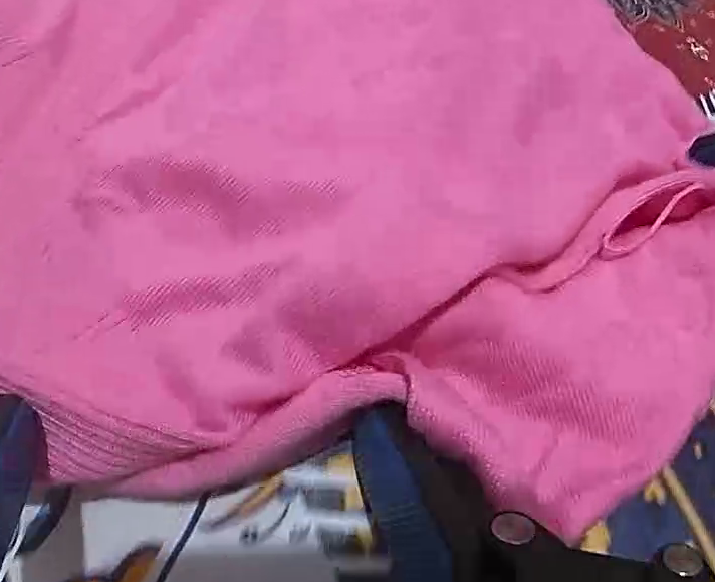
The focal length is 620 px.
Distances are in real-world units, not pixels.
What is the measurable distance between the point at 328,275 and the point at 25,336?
75mm

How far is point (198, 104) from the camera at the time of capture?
0.161 m

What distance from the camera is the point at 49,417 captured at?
117 millimetres

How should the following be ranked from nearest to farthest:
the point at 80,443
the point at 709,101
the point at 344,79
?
the point at 80,443 → the point at 344,79 → the point at 709,101

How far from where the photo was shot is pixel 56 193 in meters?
0.155

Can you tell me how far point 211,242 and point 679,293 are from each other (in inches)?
4.44

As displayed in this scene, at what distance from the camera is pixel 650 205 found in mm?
141

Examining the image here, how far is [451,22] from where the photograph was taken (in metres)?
0.186

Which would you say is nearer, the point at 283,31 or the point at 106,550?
the point at 106,550

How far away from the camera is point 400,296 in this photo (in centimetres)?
12.3

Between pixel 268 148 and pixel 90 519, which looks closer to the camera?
pixel 90 519

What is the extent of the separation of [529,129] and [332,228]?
72 millimetres

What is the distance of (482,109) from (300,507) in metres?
0.115

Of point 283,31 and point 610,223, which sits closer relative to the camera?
point 610,223

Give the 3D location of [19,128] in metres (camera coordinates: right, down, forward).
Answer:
(-0.104, -0.051, 0.168)

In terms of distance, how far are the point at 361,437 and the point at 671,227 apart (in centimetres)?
9.4

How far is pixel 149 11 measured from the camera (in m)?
0.181

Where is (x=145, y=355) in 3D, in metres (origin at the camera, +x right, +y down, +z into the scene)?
(-0.045, 0.014, 0.125)

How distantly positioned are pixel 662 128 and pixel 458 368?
113 millimetres

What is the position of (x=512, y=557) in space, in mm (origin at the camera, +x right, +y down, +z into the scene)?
(22, 35, 76)

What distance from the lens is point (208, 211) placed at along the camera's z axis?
0.469 ft

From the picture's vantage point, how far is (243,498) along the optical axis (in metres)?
0.120

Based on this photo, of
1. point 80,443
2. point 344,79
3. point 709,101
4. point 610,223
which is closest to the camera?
point 80,443
